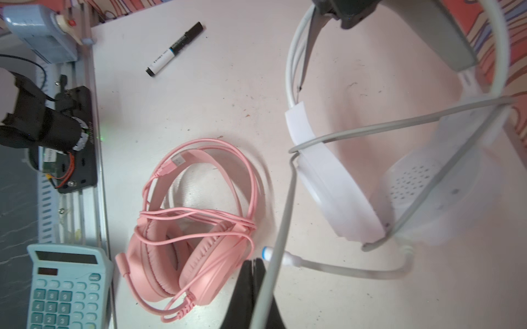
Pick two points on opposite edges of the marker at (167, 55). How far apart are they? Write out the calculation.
Actual size ≈ 14.5 cm
Edge pixels: (148, 74), (201, 24)
Size in the image = √((201 - 148)² + (74 - 24)²) = 73 px
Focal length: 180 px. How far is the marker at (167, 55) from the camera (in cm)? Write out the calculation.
Distance = focal length × actual size / size in the image = 180 × 14.5 / 73 = 35.8 cm
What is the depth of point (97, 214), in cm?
34.0
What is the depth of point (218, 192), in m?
0.33
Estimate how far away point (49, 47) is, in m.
0.36
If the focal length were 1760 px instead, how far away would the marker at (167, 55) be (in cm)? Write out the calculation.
Distance = focal length × actual size / size in the image = 1760 × 14.5 / 73 = 349.6 cm
